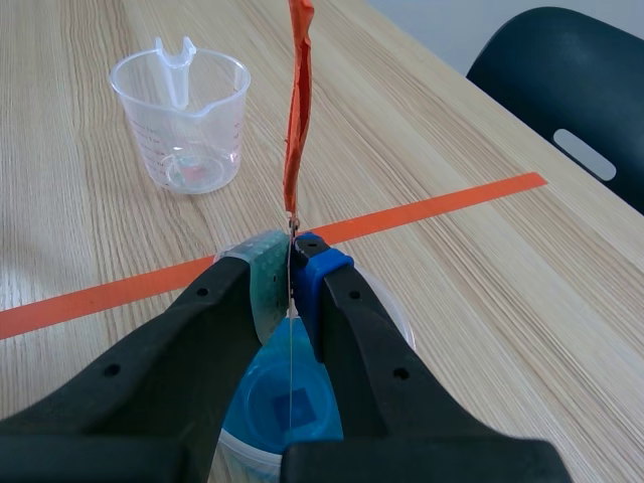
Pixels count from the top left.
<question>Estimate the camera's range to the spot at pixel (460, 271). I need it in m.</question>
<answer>About 0.318 m.</answer>
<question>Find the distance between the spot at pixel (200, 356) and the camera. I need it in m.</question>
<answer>Looks like 0.082 m.</answer>
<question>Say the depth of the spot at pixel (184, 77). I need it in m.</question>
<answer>Its depth is about 0.306 m.</answer>
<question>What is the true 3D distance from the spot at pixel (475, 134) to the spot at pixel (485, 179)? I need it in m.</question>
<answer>Roughly 0.081 m.</answer>
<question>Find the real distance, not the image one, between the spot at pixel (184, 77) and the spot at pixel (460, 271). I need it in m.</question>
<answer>They're about 0.267 m apart.</answer>
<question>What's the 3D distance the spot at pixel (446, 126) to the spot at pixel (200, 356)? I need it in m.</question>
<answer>Looks like 0.436 m.</answer>
